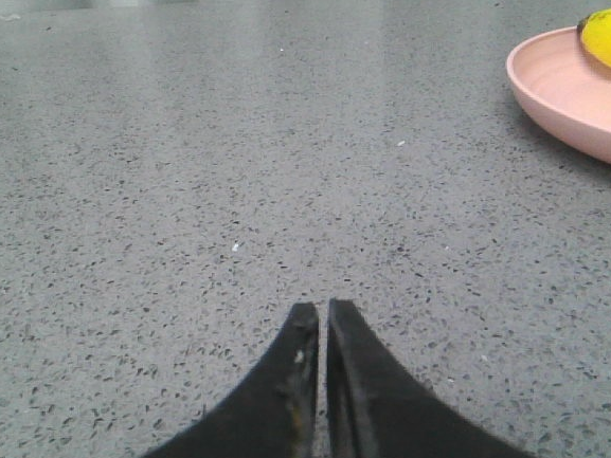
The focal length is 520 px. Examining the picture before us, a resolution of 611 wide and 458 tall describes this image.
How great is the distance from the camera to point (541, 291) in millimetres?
192

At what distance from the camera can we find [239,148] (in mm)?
303

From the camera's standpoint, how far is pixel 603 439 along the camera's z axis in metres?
0.145

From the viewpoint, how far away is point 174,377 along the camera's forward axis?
0.174m

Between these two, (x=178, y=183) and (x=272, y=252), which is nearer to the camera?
(x=272, y=252)

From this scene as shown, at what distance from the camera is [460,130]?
30.0 cm

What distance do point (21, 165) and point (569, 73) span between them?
0.341 meters

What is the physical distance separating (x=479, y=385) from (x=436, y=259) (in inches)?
2.38

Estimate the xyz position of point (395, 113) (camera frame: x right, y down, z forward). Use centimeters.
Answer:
(5.7, -7.3, 32.6)

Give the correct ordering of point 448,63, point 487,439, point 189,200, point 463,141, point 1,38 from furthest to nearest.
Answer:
point 1,38
point 448,63
point 463,141
point 189,200
point 487,439

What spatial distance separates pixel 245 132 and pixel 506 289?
187mm

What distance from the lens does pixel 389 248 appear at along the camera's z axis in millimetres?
219

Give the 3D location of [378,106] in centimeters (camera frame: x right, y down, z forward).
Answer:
(4.8, -8.0, 33.8)

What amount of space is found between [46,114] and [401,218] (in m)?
0.267

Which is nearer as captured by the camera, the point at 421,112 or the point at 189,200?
the point at 189,200

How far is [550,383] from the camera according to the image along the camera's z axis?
0.526 feet

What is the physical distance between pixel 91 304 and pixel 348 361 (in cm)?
14.9

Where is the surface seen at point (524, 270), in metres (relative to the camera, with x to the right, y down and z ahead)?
(0.085, 0.016, 0.201)

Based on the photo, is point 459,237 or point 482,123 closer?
point 459,237

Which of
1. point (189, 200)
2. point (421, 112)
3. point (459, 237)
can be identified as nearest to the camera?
point (459, 237)

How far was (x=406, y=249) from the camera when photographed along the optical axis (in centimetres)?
21.8

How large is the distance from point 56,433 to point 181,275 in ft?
0.237

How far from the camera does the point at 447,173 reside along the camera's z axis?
26.3 cm
